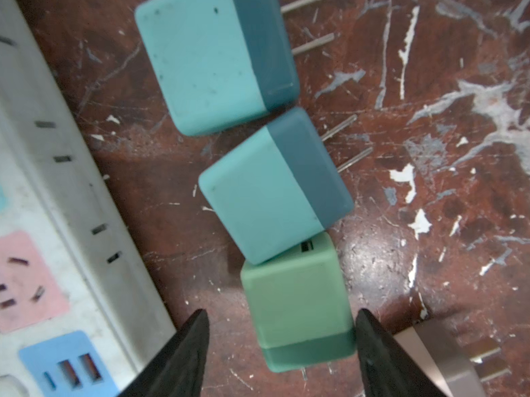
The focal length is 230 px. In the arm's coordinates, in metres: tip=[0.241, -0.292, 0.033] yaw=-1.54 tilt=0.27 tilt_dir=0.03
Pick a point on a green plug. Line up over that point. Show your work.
Green plug: pixel (296, 300)
Where the gripper would land: (282, 321)
Error right in the picture ≈ 0.005 m
Error up in the picture ≈ 0.011 m
Picture right, in the arm's axes = (cos(yaw), sin(yaw)) = (cos(-1.54), sin(-1.54)) = (0.031, -1.000)
Picture up, in the arm's axes = (-sin(yaw), cos(yaw)) = (1.000, 0.031)
Move = error right × picture right + error up × picture up = 0.005 × (0.031, -1.000) + 0.011 × (1.000, 0.031) = (0.011, -0.005) m
Target = tip + move = (0.241, -0.292) + (0.011, -0.005) = (0.252, -0.297) m
Distance to move = √(0.011² + (-0.005)²) = 0.012 m
Lined up before the move (within 0.02 m)? 0.012 < 0.02, so yes
